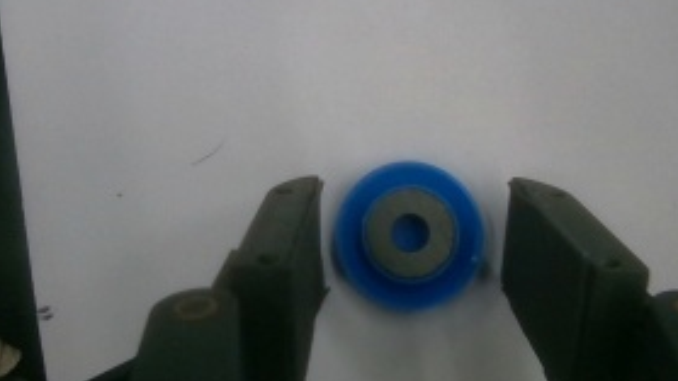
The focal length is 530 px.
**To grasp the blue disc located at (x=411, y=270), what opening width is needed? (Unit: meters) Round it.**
My estimate is 0.03 meters.

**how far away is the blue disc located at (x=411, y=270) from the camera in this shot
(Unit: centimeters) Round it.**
10 centimeters or so.

